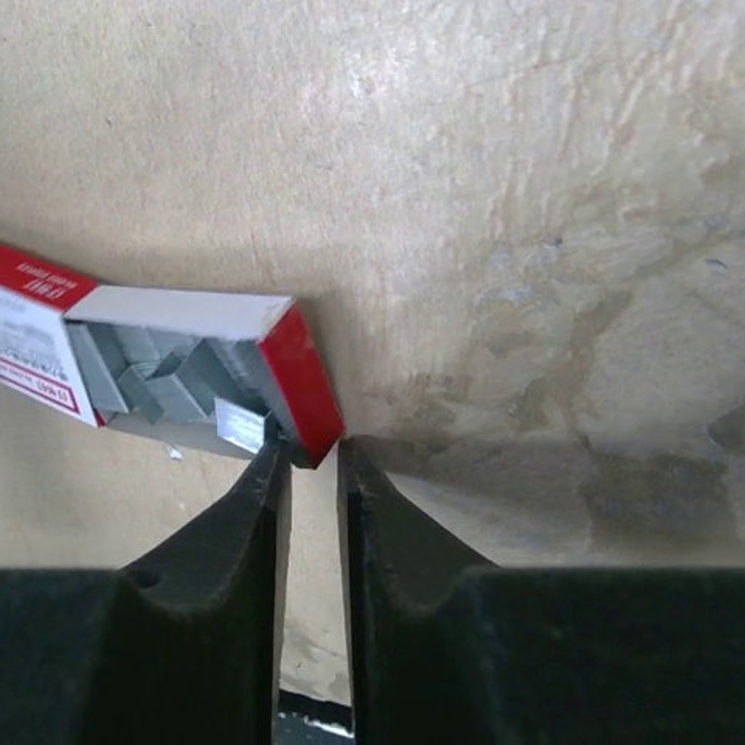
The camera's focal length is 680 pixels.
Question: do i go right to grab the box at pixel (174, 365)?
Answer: No

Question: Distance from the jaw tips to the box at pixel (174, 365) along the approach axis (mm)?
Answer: 16 millimeters

